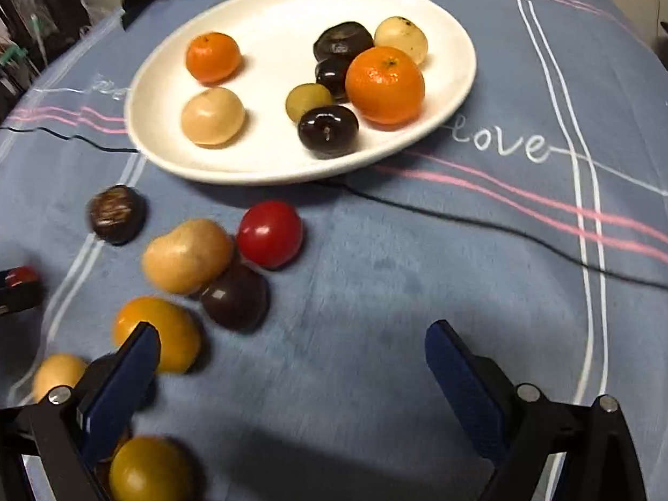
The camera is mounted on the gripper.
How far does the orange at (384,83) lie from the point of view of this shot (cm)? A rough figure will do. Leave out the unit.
16
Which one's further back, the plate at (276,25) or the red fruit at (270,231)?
plate
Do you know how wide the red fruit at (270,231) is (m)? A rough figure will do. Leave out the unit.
0.03
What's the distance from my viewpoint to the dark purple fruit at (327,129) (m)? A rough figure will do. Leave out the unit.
0.16
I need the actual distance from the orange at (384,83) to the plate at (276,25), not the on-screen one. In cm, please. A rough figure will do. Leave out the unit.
17
